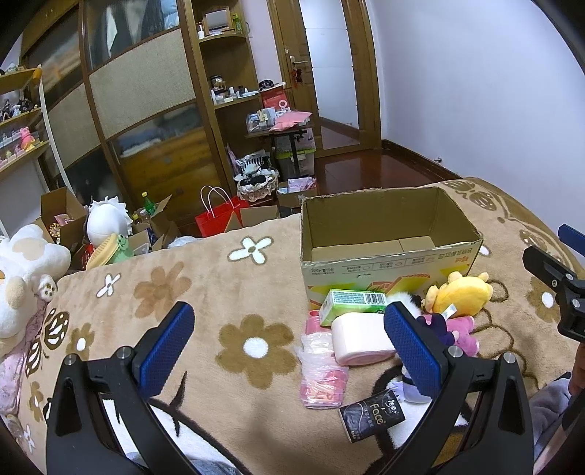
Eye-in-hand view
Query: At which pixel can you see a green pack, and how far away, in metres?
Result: <351, 303>, 0.24 meters
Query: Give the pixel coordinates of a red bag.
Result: <216, 219>
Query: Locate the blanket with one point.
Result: <183, 292>
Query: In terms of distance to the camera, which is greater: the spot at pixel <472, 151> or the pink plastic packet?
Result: the spot at pixel <472, 151>
